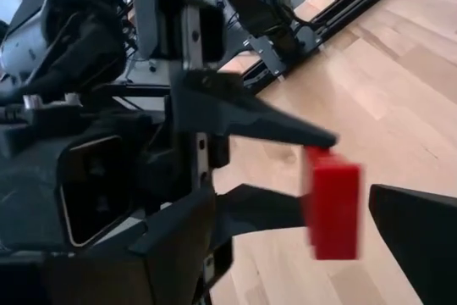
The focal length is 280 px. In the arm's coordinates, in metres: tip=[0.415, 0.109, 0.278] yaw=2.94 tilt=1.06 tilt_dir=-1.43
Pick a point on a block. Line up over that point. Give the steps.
Block: at (334, 213)
Where the gripper would land: (409, 291)
Gap right in the picture ≈ 0.014 m (measured in the arm's xy plane; from this camera angle, the point appears left of the landing spot)
Gap up in the picture ≈ -0.008 m (measured in the arm's xy plane; from this camera angle, the point appears above the landing spot)
Picture right, in the arm's axes = (cos(yaw), sin(yaw)) = (cos(2.94), sin(2.94)) = (-0.980, 0.200)
Picture up, in the arm's axes = (-sin(yaw), cos(yaw)) = (-0.200, -0.980)
Move = gap right × picture right + gap up × picture up = 0.014 × (-0.980, 0.200) + (-0.008) × (-0.200, -0.980) = (-0.012, 0.011) m
Goal = tip + move = (0.415, 0.109) + (-0.012, 0.011) = (0.403, 0.120) m
Length of the move = √((-0.012)² + 0.011²) = 0.016 m
Lined up before moving (within 0.02 m)? 0.016 < 0.02, so yes
